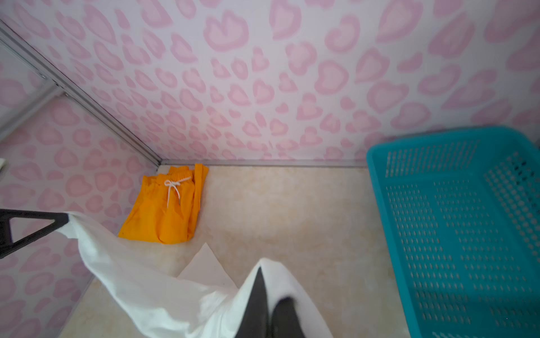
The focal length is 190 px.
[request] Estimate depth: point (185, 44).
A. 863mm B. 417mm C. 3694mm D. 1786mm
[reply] B. 417mm
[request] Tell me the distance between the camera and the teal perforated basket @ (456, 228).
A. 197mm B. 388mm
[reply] B. 388mm
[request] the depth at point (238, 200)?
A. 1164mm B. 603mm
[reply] B. 603mm
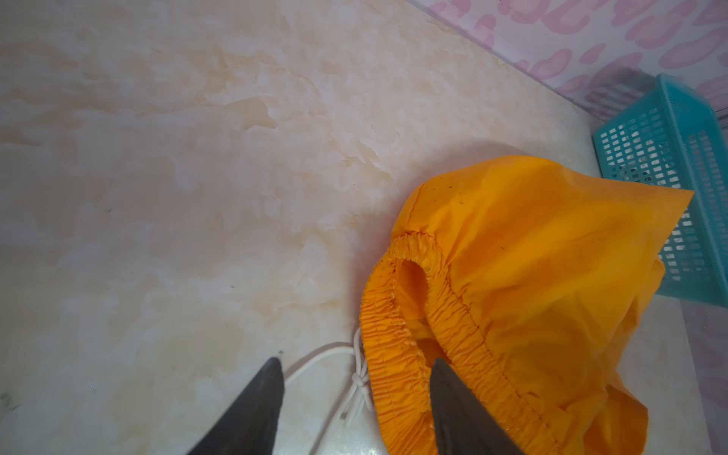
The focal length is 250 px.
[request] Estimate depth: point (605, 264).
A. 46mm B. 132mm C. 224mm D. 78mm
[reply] C. 224mm
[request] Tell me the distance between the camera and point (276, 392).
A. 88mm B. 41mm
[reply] A. 88mm
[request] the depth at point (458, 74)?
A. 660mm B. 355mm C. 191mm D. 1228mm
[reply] B. 355mm
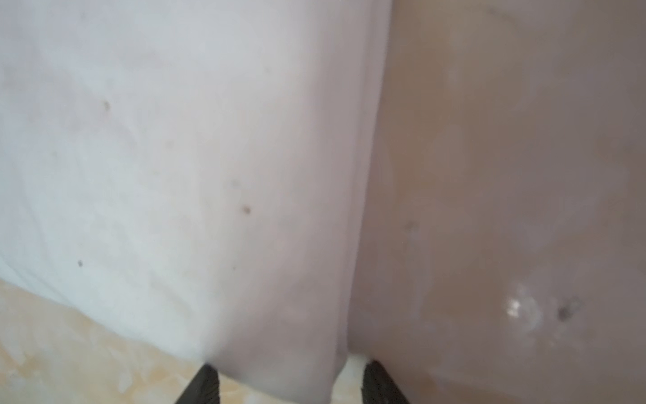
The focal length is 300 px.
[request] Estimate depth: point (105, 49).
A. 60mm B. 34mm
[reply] A. 60mm
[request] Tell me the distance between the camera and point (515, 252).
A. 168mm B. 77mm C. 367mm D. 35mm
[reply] B. 77mm
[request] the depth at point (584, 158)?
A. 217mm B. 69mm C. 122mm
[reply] B. 69mm
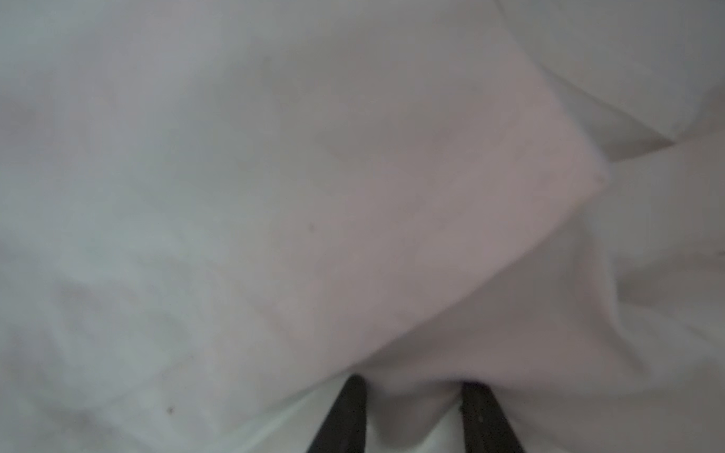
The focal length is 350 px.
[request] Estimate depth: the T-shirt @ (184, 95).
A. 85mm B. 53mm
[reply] A. 85mm
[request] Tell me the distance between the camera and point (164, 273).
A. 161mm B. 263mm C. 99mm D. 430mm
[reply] C. 99mm
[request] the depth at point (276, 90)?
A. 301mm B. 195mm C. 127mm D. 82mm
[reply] D. 82mm
